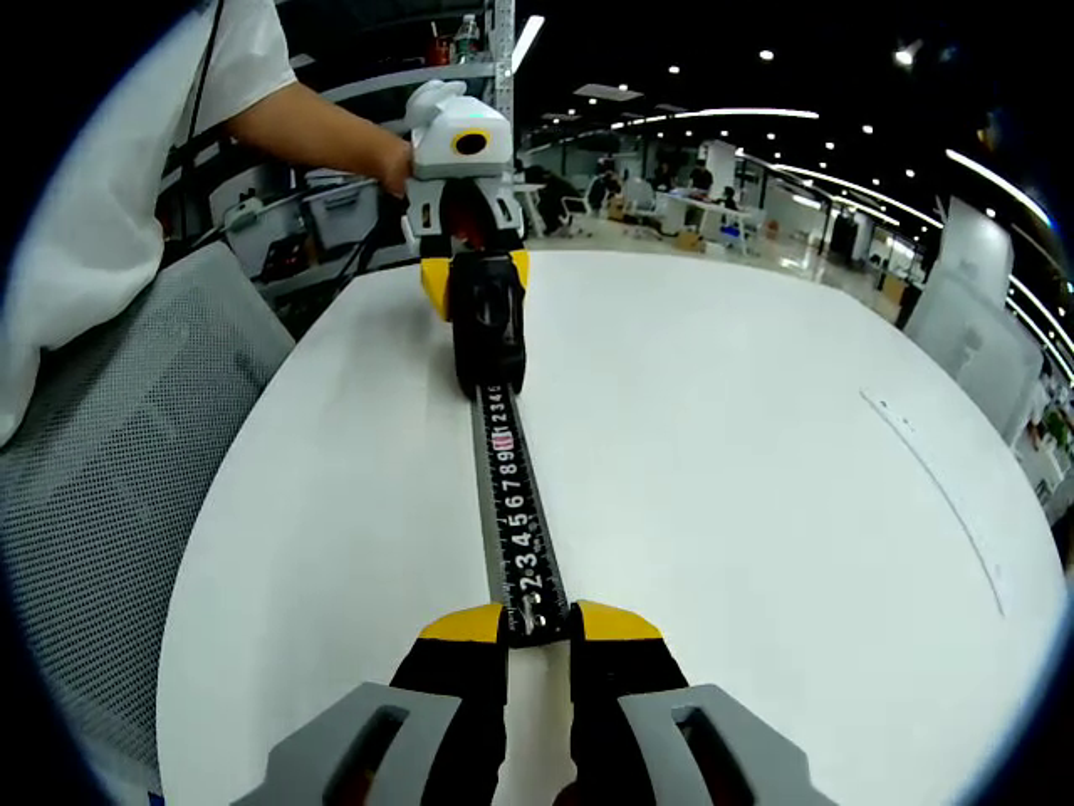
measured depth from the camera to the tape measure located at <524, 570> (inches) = 5.1
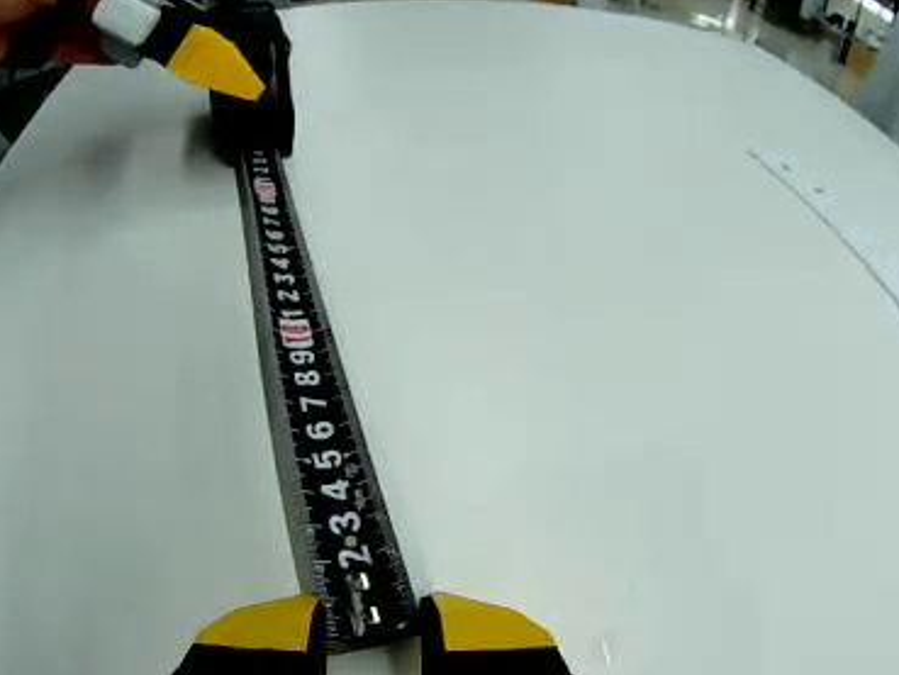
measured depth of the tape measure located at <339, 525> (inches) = 5.2
